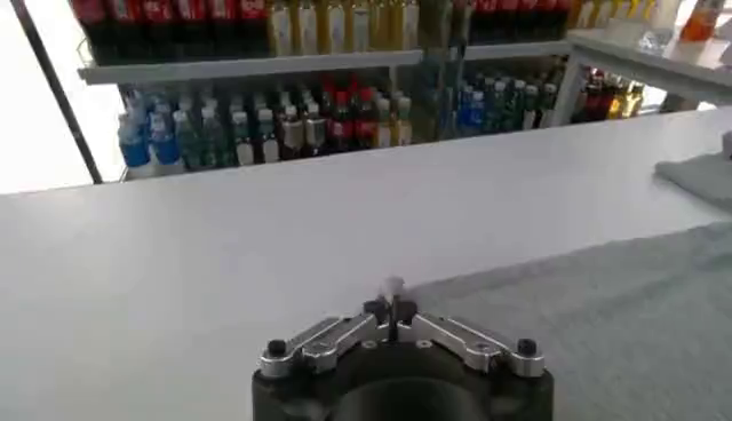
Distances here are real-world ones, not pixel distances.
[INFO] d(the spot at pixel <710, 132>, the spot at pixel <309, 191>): 49.6 centimetres
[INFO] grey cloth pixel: <594, 309>
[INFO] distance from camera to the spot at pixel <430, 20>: 105.4 centimetres
